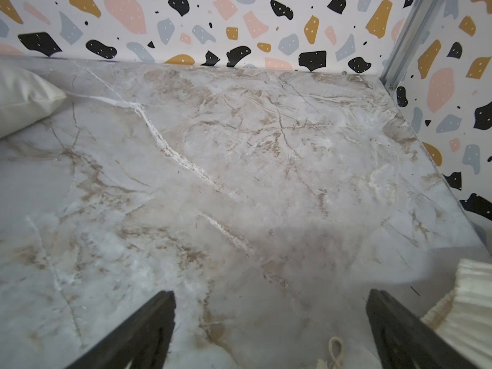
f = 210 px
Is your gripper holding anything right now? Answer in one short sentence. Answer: No, nothing can be seen held between the gripper's dark fingers.
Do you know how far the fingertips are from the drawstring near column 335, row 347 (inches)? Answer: around 4.0 in
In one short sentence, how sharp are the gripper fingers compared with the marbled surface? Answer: The dark gripper fingers are blurry, while the marbled surface is in clearer focus.
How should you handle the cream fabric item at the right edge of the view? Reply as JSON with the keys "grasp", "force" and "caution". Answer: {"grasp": "pinch a fold of the fabric between the fingers", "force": "gentle but firm enough that the cloth does not slip", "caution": "move the camera to see more of it first, as it is partly out of view"}
